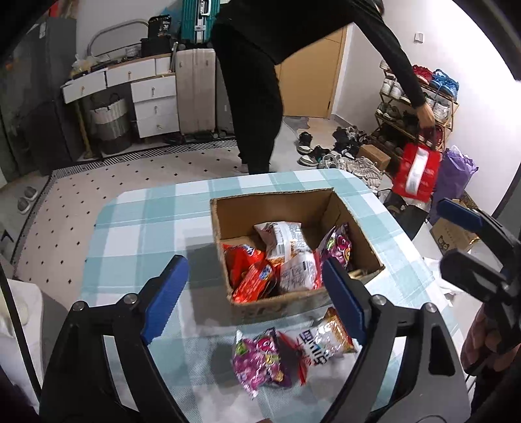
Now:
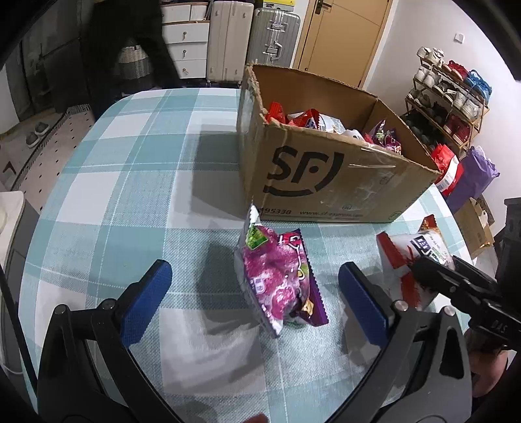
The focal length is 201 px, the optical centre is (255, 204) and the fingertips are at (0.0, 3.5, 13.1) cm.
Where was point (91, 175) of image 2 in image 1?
[109, 296]
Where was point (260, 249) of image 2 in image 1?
[244, 356]
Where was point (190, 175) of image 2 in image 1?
[188, 295]
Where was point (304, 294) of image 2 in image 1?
[273, 372]
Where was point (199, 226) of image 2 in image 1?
[205, 334]
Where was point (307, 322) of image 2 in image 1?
[279, 385]
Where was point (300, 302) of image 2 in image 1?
[270, 378]
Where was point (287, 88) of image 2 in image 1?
[249, 208]
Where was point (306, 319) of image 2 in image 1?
[278, 384]
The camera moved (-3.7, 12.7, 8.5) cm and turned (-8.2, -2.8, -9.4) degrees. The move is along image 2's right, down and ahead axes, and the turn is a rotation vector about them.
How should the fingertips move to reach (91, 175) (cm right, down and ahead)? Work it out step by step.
Same point in image 1: (109, 296)
Lens distortion: too large to triangulate
Depth by eye ≈ 21.7 cm
Right of the camera ≈ -23.9 cm
Down from the camera ≈ -4.2 cm
Offset = (right, down, depth) − fingertips = (-23.9, -4.2, 21.7) − (0.0, 3.5, 13.1) = (-23.9, -7.7, 8.6) cm
Between the fingers? no
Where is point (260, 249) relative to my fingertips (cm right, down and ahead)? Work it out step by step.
Same point in image 1: (244, 356)
Lens distortion: too large to triangulate
Depth by eye ≈ 13.2 cm
Right of the camera = (x − centre x) × depth / focal length = (260 − 255) × 13.2 / 201 = 0.3 cm
Down from the camera = (y − centre y) × depth / focal length = (249 − 204) × 13.2 / 201 = 3.0 cm
Offset = (right, down, depth) − fingertips = (0.3, 3.0, 13.2) − (0.0, 3.5, 13.1) = (0.3, -0.5, 0.1) cm
Between the fingers? yes
